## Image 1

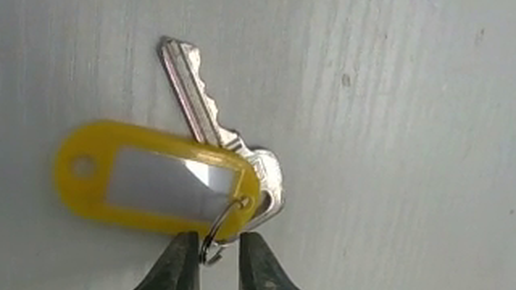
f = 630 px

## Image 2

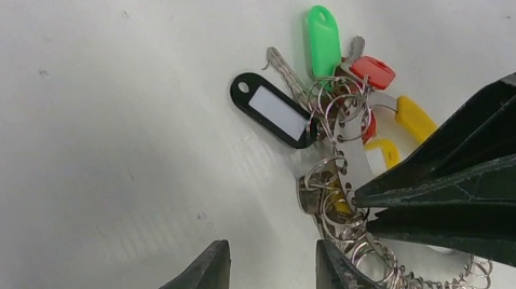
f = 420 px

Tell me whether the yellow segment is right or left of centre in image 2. right
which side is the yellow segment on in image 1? left
